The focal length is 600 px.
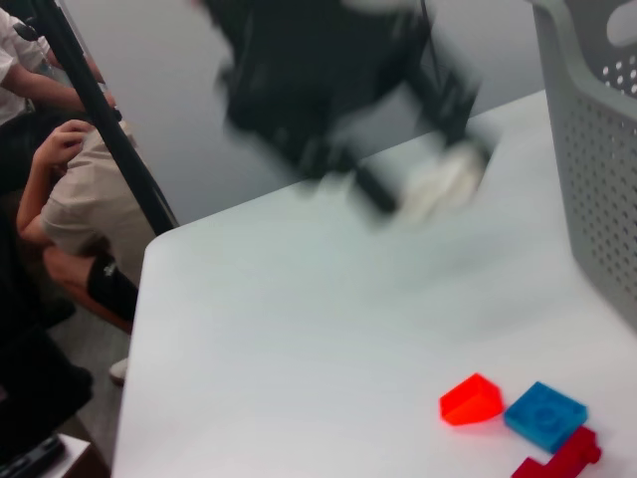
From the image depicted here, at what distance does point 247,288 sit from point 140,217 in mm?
857

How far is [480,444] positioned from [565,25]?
229mm

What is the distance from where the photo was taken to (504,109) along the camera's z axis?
2.261 feet

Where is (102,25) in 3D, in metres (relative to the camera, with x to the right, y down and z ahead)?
(-0.252, -0.245, 0.691)

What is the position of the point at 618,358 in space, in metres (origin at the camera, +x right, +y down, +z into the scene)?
(0.174, 0.070, 0.361)

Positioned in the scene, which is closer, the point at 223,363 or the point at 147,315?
the point at 223,363

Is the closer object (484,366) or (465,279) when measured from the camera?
(484,366)

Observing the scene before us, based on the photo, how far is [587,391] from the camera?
0.350 meters

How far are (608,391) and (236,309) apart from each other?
11.95 inches

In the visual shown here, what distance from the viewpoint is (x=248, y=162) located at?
79.3cm

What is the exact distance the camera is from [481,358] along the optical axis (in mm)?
396

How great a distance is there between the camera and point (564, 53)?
0.311 meters

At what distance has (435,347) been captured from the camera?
1.367 ft

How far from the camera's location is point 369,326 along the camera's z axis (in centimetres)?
45.6

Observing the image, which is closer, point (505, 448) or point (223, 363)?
point (505, 448)

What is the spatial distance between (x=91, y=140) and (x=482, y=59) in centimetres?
91.9

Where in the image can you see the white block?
(444, 184)

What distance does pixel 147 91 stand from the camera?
0.735 meters
